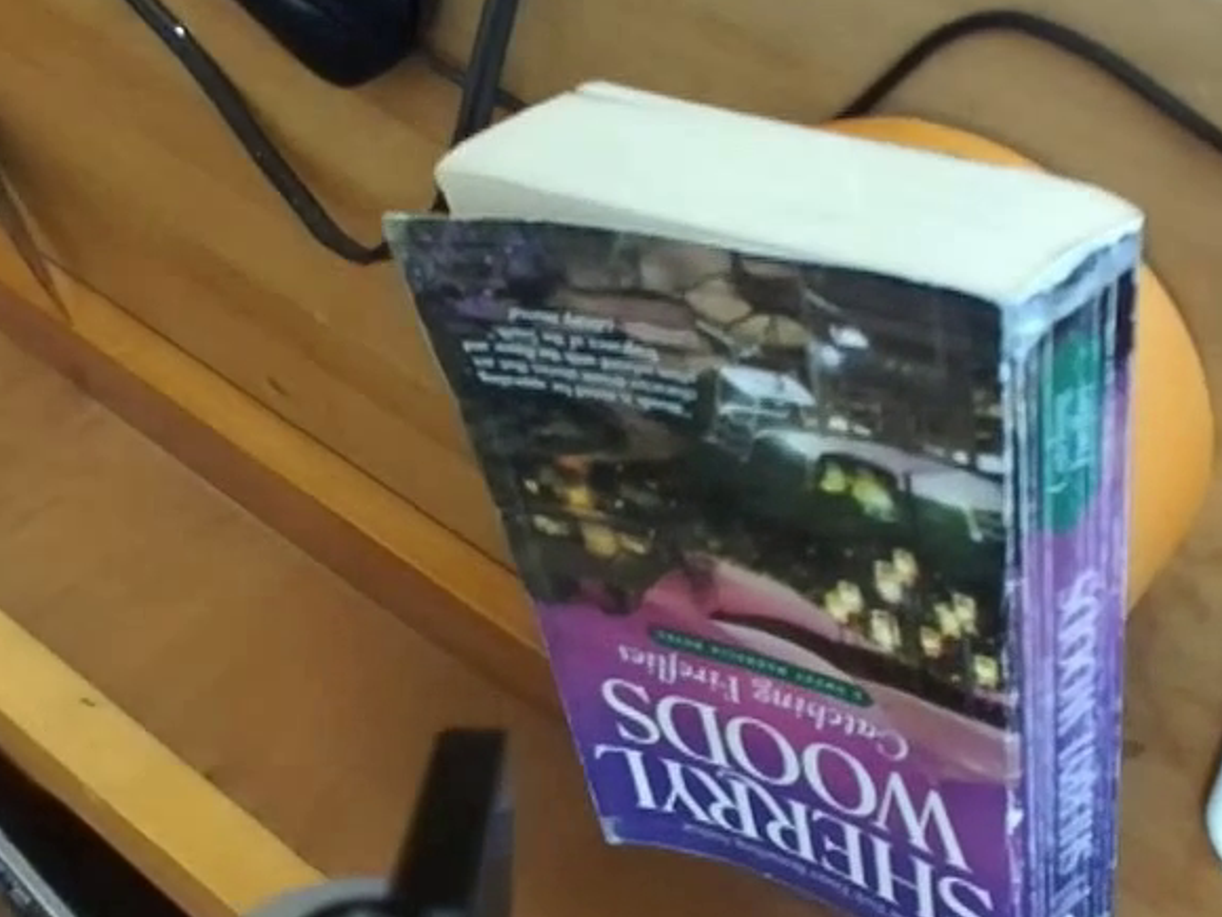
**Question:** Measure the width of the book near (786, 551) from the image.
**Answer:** about 11.3 centimetres

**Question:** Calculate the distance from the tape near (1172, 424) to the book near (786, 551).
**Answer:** about 7.8 centimetres

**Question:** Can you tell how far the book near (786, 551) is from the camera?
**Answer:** about 25.6 centimetres

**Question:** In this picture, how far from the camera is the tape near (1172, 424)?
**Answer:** about 27.6 centimetres

